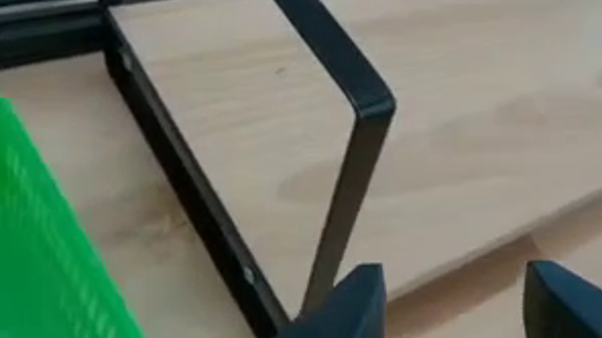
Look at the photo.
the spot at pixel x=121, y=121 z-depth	36.6 cm.
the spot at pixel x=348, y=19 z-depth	38.7 cm.
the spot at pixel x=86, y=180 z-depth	34.0 cm.
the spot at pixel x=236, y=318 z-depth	31.0 cm.
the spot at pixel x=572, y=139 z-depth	36.3 cm.
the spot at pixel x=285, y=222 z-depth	29.2 cm.
